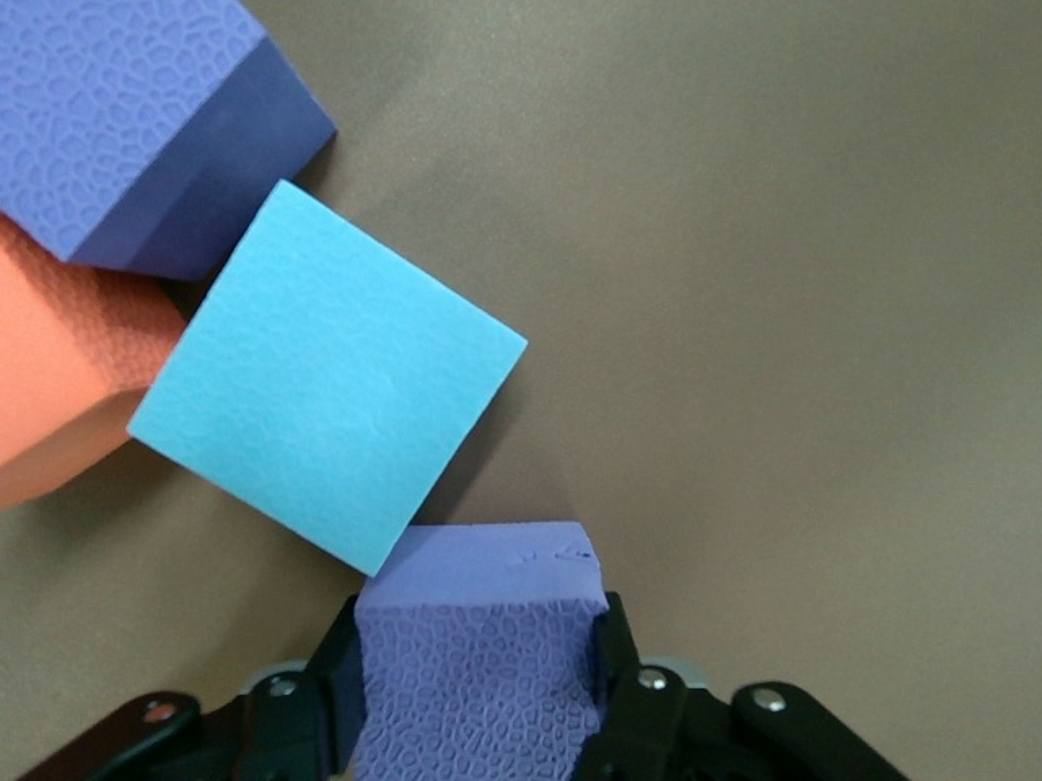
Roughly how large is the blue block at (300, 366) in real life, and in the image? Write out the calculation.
True span ~ 5.7 cm
Edge pixels: (204, 305), (447, 459)
Span in pixels = sqrt((447 - 204)**2 + (459 - 305)**2) = 288 px
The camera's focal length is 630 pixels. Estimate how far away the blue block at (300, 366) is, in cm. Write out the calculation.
Depth = focal length * true span / span in pixels = 630 * 5.7 / 288 = 12.5 cm
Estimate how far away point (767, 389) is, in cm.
19.5
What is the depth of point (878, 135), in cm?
18.9
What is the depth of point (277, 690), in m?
0.112
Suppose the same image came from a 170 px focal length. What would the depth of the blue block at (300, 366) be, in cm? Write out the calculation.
Depth = focal length * true span / span in pixels = 170 * 5.7 / 288 = 3.4 cm
